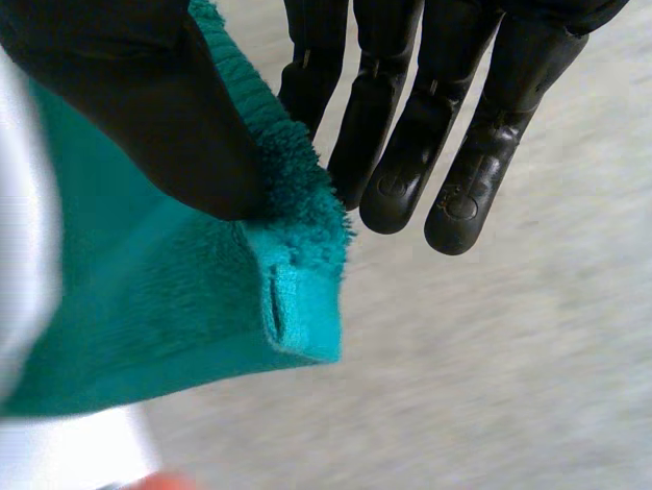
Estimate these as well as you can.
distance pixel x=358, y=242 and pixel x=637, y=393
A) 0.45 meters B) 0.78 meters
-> A) 0.45 meters
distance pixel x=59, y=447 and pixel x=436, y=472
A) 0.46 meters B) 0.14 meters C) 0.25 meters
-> A) 0.46 meters
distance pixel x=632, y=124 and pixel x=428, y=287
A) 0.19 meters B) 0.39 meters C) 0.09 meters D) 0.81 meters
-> B) 0.39 meters
